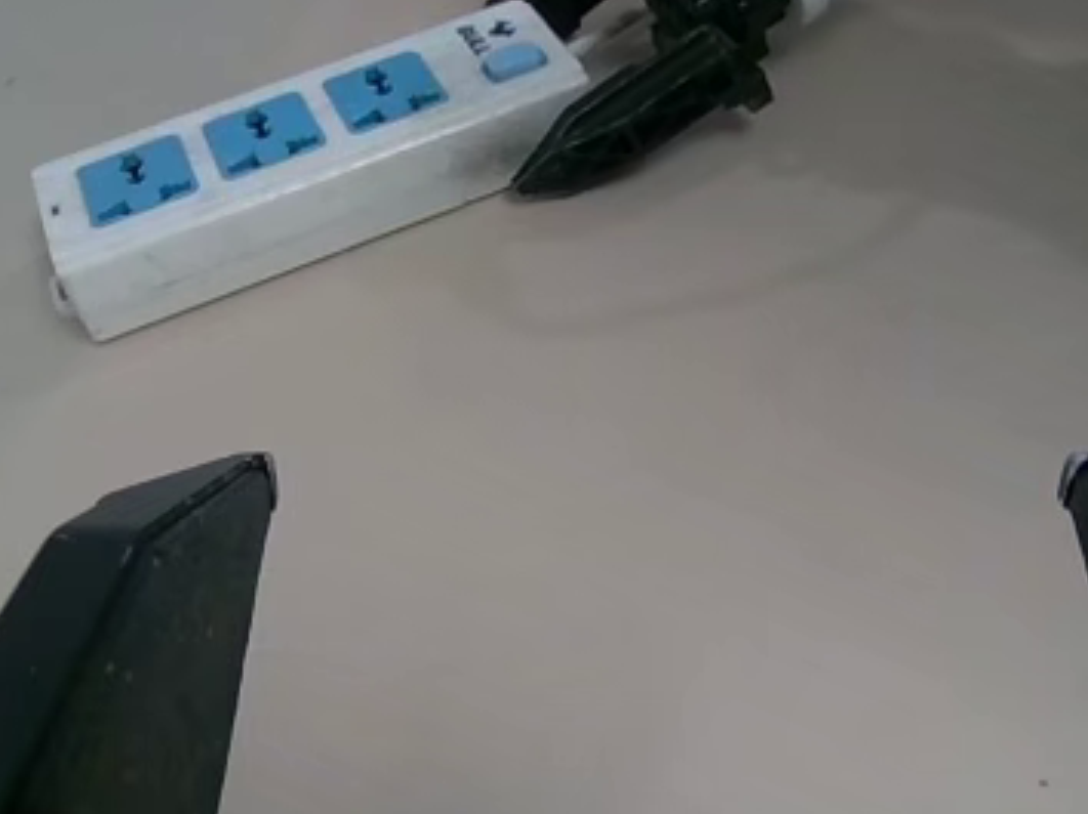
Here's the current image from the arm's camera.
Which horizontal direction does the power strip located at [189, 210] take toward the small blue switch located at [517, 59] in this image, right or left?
Right
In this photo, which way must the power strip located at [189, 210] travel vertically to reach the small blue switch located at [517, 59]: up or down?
Up
